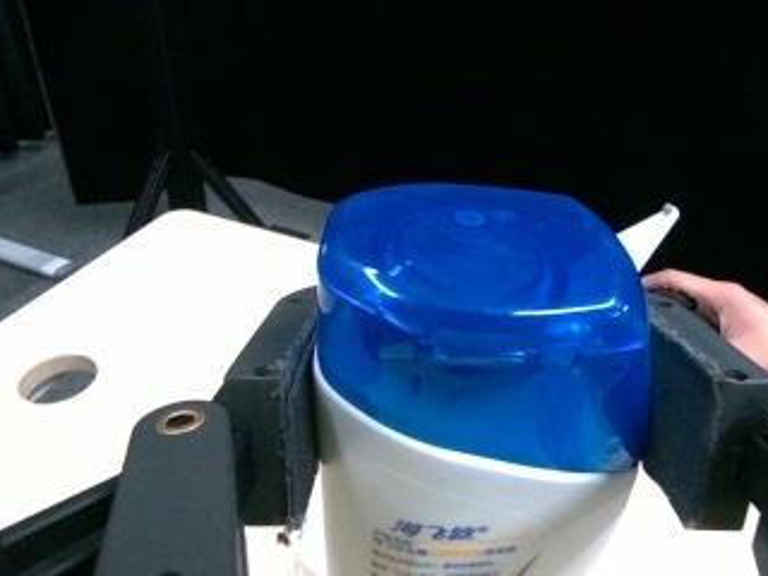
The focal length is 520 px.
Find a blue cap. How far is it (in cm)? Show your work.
Location: (486, 330)
Edge pixels: (320, 309), (646, 339)
Apparent size = sqrt((646 - 320)^2 + (339 - 309)^2) = 327 px
Actual size: about 4.7 cm
Depth = focal length * actual size / apparent size = 520 * 4.7 / 327 = 7.5 cm
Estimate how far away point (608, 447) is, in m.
0.076
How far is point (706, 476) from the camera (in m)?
0.073
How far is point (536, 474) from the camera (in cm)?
7.3
